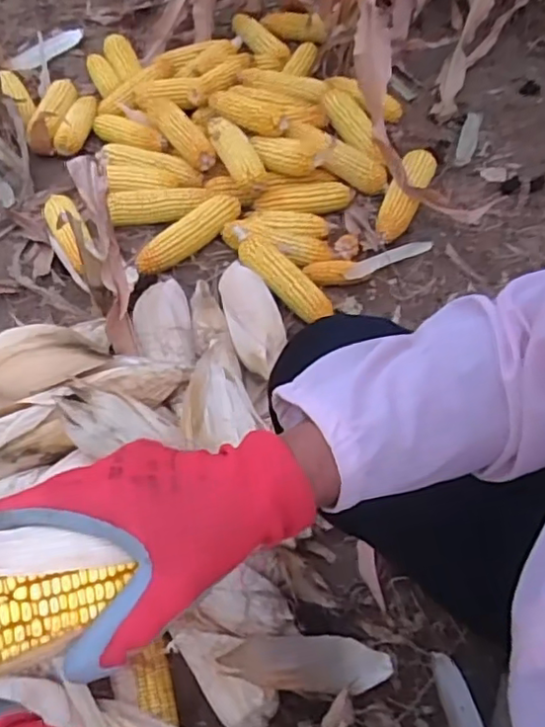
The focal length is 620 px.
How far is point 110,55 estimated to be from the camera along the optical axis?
135.9cm

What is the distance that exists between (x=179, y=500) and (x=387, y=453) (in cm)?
11.9

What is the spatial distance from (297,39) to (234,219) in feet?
2.229

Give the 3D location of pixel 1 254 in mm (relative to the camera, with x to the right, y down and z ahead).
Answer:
(-470, -190, 1033)

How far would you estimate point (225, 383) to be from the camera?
776mm

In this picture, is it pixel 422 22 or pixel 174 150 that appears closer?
pixel 174 150

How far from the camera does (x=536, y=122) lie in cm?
134.7

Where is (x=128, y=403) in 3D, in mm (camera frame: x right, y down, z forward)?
(-160, 44, 673)

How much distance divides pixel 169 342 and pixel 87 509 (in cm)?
54.0

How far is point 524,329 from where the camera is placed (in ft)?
1.244

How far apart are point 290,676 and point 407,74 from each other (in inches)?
50.74

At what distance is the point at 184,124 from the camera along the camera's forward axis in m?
1.163

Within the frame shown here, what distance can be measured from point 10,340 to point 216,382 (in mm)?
254

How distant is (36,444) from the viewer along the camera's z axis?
670mm

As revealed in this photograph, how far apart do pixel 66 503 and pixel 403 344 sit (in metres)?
0.237

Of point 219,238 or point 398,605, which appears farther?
point 219,238

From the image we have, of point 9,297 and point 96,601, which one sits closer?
point 96,601

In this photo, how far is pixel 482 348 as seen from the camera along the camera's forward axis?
38.0 cm

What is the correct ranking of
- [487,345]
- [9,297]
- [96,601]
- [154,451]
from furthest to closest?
[9,297]
[487,345]
[154,451]
[96,601]

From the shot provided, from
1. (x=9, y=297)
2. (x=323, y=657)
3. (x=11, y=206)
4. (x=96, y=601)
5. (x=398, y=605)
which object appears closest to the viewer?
(x=96, y=601)

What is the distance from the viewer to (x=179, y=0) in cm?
137.0

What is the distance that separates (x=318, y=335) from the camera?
1.507 ft

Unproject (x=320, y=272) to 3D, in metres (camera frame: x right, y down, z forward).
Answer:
(0.076, -0.150, 1.014)
